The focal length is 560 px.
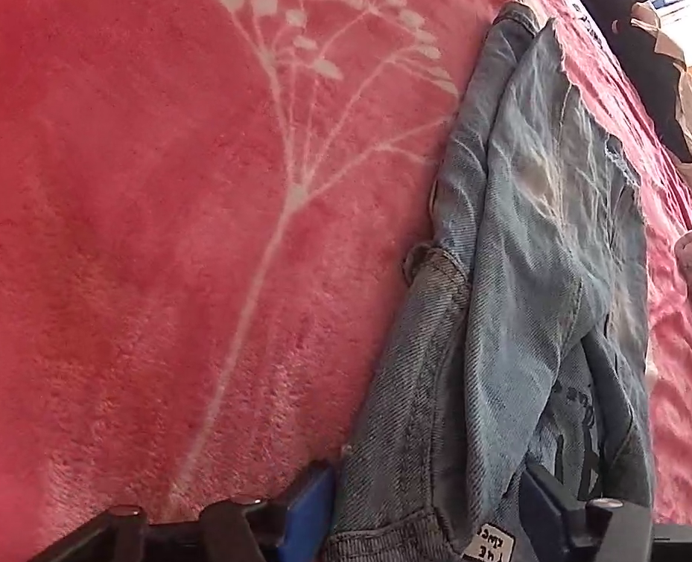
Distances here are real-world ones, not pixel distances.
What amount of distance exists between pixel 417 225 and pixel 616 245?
0.723 ft

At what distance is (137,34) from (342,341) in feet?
0.357

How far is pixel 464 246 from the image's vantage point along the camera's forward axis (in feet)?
0.649

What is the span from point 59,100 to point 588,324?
0.231m

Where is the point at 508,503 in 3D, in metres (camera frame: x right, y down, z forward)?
(0.056, 0.078, 0.177)

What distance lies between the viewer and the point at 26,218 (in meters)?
0.104

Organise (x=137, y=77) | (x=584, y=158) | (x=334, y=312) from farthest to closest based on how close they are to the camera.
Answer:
(x=584, y=158) > (x=334, y=312) > (x=137, y=77)

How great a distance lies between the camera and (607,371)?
0.253m

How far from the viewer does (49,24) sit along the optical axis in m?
0.119

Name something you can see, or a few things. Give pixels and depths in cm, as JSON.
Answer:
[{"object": "red blanket", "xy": [56, 205], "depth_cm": 11.0}]

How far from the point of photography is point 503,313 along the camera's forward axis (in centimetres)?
19.3

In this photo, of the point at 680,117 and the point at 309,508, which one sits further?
the point at 680,117

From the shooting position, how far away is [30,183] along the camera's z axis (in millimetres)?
106

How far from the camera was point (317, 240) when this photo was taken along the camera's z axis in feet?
0.548

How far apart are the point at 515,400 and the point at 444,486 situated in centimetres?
4.9

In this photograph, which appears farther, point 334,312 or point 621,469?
point 621,469

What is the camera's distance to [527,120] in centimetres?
29.1

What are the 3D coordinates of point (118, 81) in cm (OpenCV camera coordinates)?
(-6.1, -5.3, 13.2)
